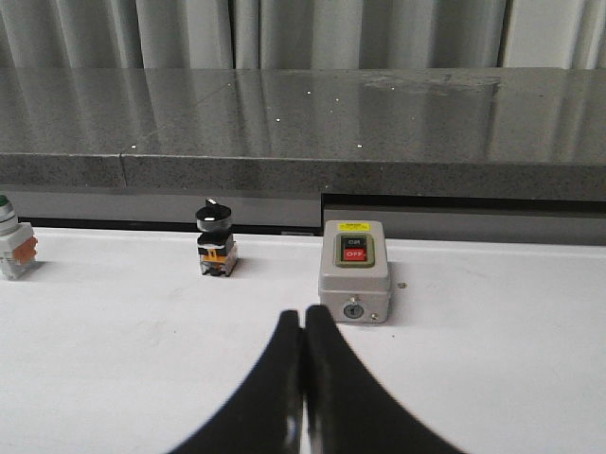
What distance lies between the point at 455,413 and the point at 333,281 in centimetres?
12.8

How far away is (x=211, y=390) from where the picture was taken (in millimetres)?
337

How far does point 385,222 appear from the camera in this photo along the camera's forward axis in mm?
529

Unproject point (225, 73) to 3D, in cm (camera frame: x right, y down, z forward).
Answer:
(-16.2, -31.1, 102.0)

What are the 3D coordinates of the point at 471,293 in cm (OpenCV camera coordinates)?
(15.8, 7.2, 43.3)

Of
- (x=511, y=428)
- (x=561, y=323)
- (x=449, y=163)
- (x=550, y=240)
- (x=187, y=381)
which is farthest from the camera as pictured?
(x=550, y=240)

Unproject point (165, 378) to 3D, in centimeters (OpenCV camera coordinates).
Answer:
(-10.0, 12.1, 34.8)

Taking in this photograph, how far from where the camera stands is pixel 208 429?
6.6 cm

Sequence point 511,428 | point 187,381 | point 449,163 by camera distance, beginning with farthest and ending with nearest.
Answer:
point 449,163 → point 187,381 → point 511,428

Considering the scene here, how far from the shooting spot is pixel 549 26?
97.0 cm

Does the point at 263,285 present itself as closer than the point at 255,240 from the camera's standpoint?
Yes

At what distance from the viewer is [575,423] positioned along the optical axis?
0.30 m

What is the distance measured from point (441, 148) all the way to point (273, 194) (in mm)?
194

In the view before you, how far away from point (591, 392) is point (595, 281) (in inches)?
6.22

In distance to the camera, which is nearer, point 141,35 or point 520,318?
point 520,318

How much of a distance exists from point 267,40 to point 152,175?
0.63 m

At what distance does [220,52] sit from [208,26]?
0.187 feet

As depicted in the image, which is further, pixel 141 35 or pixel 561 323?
pixel 141 35

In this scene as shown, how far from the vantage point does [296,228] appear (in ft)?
1.80

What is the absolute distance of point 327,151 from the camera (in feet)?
1.69

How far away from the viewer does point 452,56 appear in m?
1.05

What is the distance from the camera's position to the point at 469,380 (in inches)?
13.32

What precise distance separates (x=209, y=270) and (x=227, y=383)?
0.14 meters
